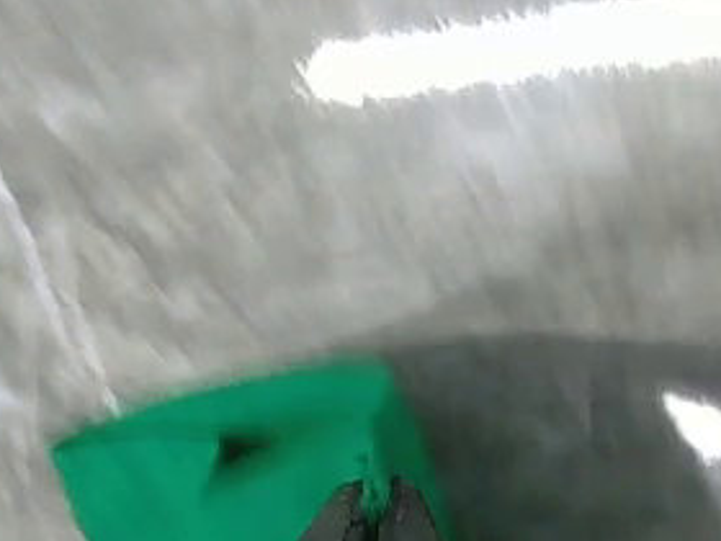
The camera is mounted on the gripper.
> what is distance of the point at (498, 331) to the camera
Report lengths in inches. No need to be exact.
7 in
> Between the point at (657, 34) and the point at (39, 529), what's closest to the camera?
the point at (657, 34)
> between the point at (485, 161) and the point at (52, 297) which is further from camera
the point at (52, 297)
